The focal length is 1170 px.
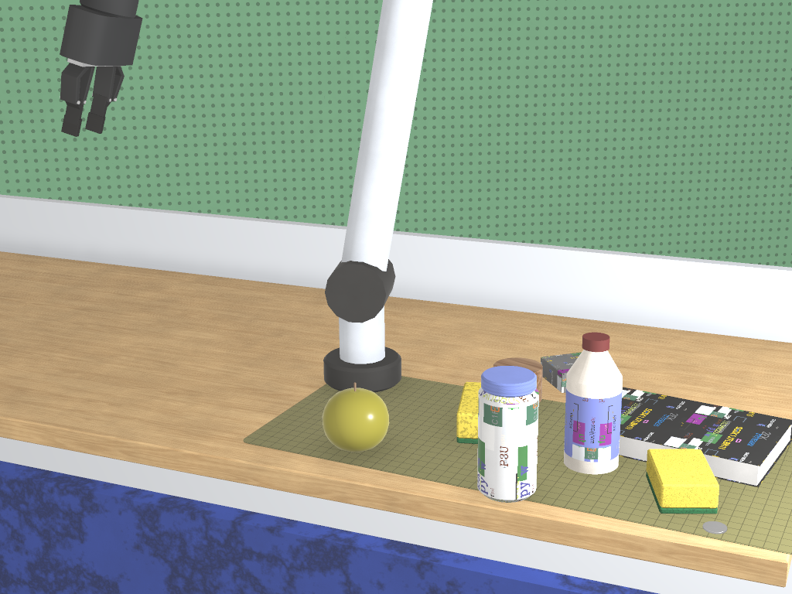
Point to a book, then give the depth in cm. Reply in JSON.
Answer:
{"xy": [706, 430], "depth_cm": 136.3}

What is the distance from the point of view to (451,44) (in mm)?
3710

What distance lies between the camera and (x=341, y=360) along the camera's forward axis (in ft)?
5.180

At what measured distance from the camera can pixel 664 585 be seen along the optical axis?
1.930m

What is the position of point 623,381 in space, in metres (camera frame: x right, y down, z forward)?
(0.309, 0.115, 1.590)

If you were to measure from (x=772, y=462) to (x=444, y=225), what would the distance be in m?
2.596

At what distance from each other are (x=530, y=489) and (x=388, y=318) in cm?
66.0

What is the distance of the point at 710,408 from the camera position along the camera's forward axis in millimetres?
1425

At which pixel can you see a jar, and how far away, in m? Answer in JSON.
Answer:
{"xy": [507, 433], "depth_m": 1.220}

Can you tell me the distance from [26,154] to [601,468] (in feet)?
8.982

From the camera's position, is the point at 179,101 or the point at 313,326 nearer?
the point at 313,326

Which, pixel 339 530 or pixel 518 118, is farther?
pixel 518 118

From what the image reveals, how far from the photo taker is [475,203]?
12.706 feet

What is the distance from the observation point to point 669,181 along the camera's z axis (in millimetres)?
3958

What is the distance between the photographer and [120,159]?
3.651m

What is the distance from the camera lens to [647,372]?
162.3cm

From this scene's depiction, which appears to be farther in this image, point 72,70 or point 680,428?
point 72,70

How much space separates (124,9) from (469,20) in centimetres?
233.9

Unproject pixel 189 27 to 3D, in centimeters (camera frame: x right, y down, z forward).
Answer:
(-62.7, -82.0, 357.1)
